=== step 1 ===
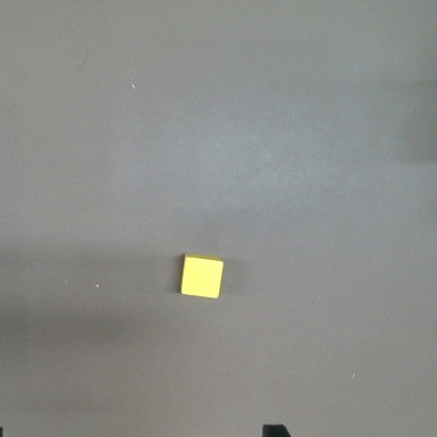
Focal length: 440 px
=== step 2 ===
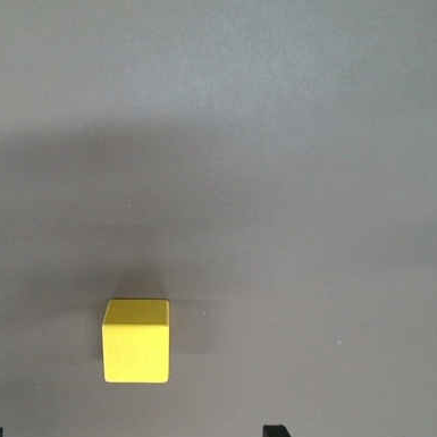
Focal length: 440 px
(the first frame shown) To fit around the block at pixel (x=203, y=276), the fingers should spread 56 mm.
